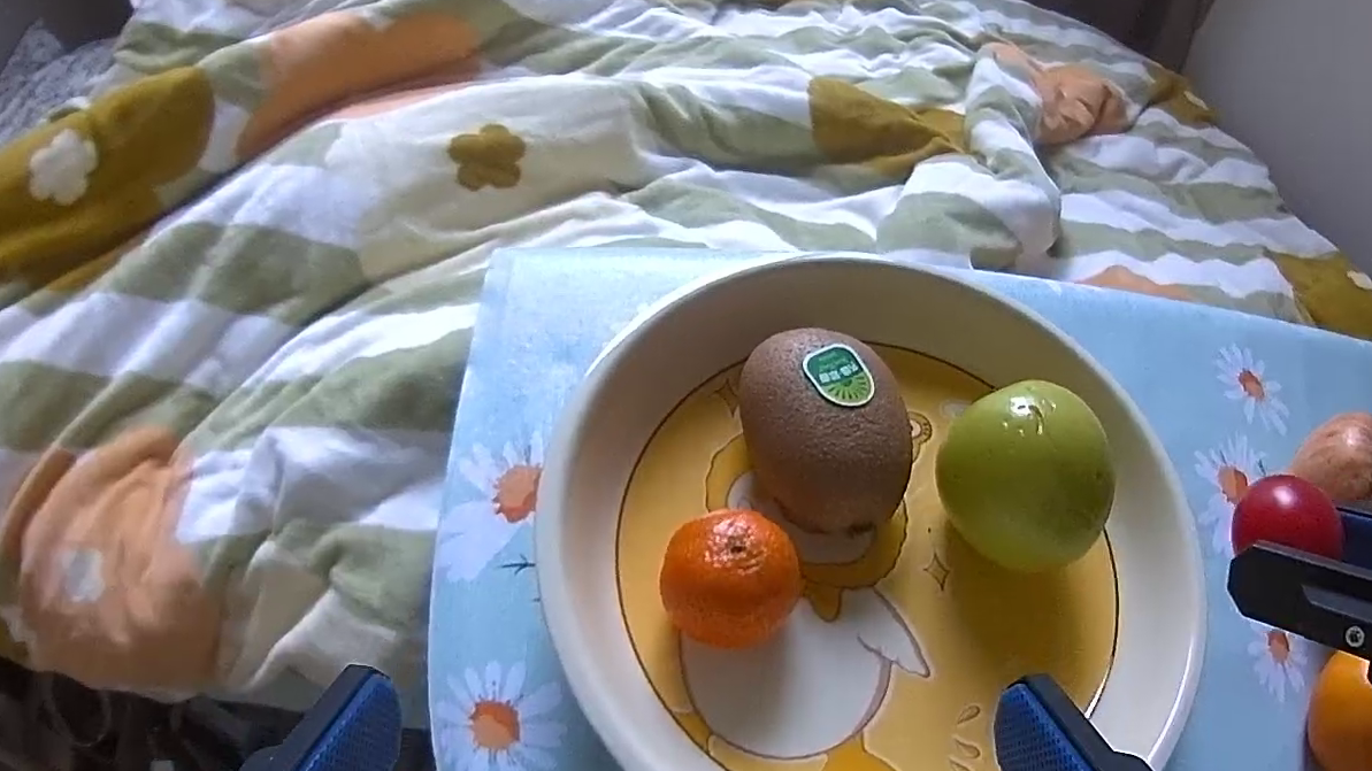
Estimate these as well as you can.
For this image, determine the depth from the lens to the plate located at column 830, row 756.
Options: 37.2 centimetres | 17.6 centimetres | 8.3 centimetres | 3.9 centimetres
17.6 centimetres
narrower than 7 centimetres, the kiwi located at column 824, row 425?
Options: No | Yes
Yes
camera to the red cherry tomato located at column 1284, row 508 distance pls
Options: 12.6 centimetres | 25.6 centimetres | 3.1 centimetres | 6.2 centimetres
12.6 centimetres
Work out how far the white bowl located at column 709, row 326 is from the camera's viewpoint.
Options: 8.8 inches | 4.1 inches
8.8 inches
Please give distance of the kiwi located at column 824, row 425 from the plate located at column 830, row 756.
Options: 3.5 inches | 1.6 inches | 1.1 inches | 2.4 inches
3.5 inches
